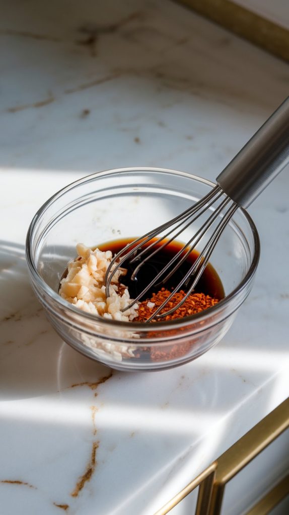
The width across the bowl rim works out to 0.136 meters.
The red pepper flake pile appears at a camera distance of 0.588 meters.
